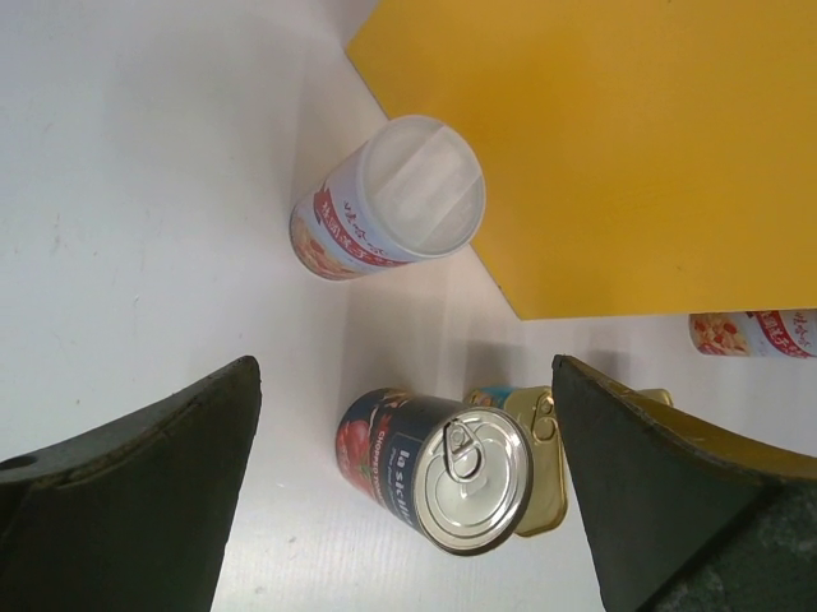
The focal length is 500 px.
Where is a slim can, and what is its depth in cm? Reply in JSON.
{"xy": [404, 200], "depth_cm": 22.1}
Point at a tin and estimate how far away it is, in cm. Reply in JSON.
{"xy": [447, 464], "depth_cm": 24.4}
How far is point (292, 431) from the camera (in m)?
0.313
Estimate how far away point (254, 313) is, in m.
0.305
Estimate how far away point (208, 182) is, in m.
0.295
